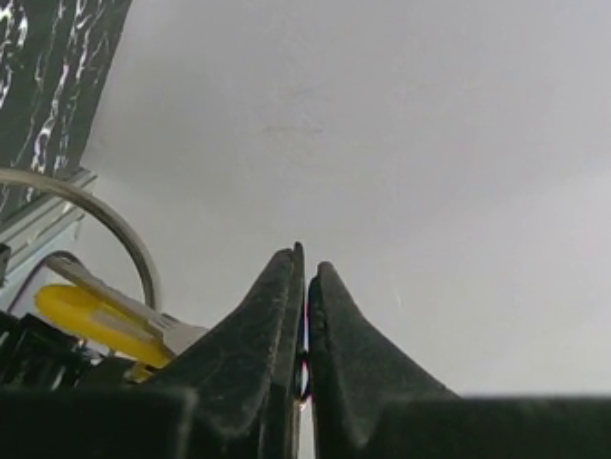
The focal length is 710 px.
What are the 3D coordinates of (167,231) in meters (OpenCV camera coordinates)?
(-0.165, 0.001, 0.856)

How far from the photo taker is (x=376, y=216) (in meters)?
0.80

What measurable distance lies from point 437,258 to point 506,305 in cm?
9.8

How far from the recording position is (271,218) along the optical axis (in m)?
0.83

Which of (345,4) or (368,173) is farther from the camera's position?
(368,173)

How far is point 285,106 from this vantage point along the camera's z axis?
766 mm

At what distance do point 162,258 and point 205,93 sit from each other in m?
0.22

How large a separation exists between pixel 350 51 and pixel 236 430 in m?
0.72

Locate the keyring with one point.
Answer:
[15, 176]

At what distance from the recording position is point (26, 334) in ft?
1.92

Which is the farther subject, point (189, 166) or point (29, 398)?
point (189, 166)

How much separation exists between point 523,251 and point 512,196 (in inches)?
2.62

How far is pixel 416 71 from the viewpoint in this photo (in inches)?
28.64

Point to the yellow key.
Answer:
[106, 320]

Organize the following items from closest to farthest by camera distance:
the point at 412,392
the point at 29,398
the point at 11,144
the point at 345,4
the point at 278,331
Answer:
the point at 29,398 < the point at 412,392 < the point at 278,331 < the point at 11,144 < the point at 345,4

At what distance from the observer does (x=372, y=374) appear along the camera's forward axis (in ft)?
0.28

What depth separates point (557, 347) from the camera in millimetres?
834

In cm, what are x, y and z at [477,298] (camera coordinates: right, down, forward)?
(19.8, 7.8, 82.4)

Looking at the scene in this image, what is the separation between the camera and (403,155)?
30.21 inches
